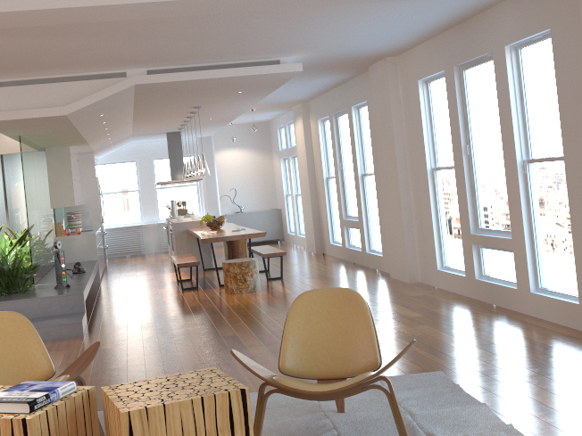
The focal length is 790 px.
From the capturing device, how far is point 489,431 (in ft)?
13.6

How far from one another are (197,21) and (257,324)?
3.05 meters

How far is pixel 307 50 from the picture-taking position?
826 centimetres

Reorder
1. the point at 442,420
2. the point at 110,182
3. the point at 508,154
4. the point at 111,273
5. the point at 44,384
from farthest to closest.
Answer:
the point at 110,182 → the point at 111,273 → the point at 508,154 → the point at 442,420 → the point at 44,384

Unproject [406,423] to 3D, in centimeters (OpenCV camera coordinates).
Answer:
(62, 110, 438)

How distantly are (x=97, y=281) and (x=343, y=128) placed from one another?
4.67 metres

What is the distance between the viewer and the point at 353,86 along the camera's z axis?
11.3m

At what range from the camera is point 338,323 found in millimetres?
4477

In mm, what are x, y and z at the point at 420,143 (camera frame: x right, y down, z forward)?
(1463, -842, 9032)

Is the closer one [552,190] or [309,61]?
[552,190]

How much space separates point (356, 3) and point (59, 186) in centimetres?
812

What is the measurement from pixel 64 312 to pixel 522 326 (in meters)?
4.74

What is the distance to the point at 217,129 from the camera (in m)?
16.0

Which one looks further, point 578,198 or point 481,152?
point 481,152

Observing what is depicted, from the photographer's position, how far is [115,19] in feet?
17.8

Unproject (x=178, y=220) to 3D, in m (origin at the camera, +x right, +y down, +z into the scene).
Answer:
(-1.96, 0.05, 13.74)

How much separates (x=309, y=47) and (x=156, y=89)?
183 centimetres

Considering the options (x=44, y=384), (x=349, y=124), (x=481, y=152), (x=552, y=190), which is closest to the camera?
(x=44, y=384)

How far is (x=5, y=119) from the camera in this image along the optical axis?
25.8 feet

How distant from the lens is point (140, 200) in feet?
59.0

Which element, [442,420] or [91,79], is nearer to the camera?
[442,420]

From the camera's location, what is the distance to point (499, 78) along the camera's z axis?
23.1ft

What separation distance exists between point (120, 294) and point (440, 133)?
503 cm
